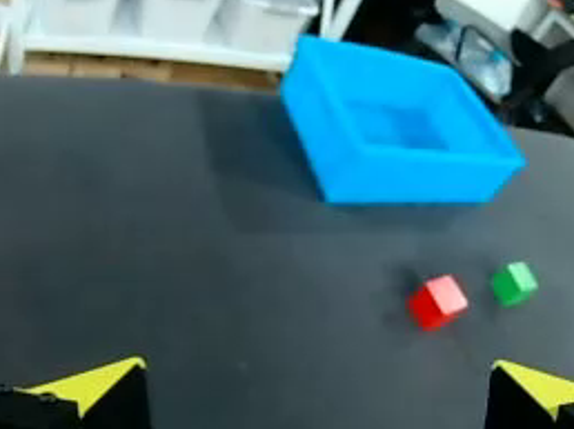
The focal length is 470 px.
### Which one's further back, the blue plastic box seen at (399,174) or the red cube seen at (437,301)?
The blue plastic box

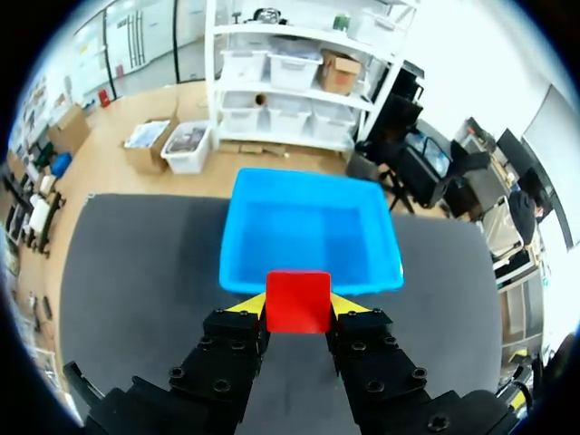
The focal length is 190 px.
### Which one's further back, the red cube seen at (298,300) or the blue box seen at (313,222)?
The blue box

